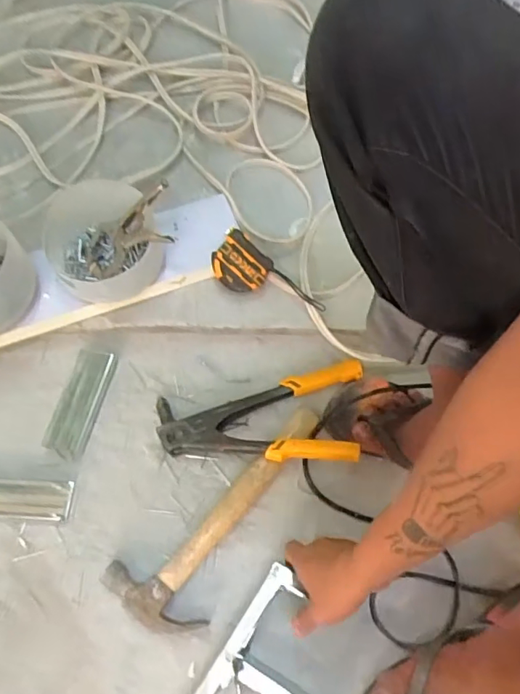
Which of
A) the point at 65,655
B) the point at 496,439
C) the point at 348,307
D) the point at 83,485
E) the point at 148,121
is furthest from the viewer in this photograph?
the point at 148,121

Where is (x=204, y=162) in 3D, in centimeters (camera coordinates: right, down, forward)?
(-8.5, -28.2, 80.3)

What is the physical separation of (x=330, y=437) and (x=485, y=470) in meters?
0.323

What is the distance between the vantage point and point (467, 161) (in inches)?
12.72

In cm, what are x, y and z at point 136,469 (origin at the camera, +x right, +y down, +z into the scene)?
(-15.7, 15.6, 66.7)

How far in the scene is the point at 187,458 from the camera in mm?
672

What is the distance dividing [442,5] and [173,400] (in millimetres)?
528

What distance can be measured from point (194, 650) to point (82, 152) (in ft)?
2.343

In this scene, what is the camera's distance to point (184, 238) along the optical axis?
74.6 centimetres

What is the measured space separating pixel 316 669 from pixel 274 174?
2.160 ft

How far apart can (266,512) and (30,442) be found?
316mm

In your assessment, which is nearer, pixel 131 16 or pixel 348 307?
pixel 348 307

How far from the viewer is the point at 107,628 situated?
58.6 centimetres

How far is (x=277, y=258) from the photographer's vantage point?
741 millimetres

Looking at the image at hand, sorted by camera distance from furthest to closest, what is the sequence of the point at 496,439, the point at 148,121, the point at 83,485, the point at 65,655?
the point at 148,121 > the point at 83,485 > the point at 65,655 > the point at 496,439

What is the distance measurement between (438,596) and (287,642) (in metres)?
0.181

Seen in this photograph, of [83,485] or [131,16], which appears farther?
[131,16]

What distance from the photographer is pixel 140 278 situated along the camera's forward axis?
2.185 feet

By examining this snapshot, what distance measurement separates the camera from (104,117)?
32.77 inches

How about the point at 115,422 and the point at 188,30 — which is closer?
the point at 115,422

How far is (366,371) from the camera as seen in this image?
27.57 inches

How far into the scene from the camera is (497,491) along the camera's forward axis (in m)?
0.351

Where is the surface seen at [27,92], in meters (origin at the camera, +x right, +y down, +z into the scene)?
(-0.370, -0.406, 0.840)
